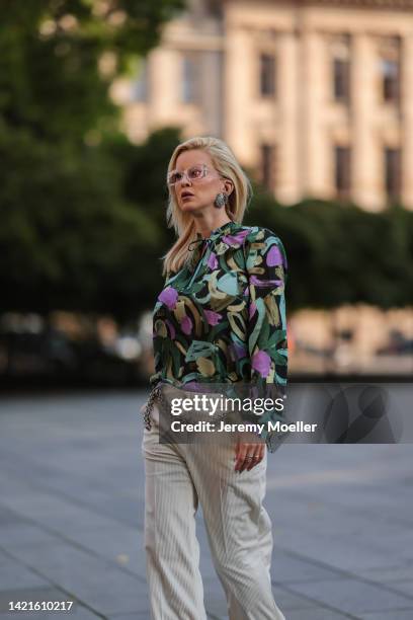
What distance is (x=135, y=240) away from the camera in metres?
25.2

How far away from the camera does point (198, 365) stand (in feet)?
12.4

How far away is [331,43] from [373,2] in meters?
2.59

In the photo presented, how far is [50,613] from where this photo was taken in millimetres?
5609

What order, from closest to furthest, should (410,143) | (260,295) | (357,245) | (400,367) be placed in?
(260,295) → (357,245) → (400,367) → (410,143)

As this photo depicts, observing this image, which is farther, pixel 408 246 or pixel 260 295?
pixel 408 246

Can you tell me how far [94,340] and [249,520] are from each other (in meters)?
35.2

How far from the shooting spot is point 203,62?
189ft

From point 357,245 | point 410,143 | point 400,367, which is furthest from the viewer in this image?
point 410,143

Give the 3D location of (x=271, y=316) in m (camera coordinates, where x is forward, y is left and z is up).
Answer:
(3.73, -0.19, -0.02)

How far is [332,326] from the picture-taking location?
55.8m

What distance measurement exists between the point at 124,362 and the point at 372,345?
1025 inches

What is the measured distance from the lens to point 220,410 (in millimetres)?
3754

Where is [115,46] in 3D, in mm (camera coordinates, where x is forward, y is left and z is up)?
(25328, 1809, 5266)

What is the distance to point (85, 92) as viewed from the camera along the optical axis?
25.6 meters

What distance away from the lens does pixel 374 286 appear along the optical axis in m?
31.3

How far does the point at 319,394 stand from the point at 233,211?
2.27 ft

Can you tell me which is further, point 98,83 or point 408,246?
point 408,246

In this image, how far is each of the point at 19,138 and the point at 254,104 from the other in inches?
1385

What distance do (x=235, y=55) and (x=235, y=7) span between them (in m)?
2.09

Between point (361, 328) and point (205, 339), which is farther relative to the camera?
point (361, 328)

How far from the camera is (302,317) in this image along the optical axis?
55.8 m

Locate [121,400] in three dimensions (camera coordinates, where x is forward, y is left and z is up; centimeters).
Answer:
(2438, 162, -174)
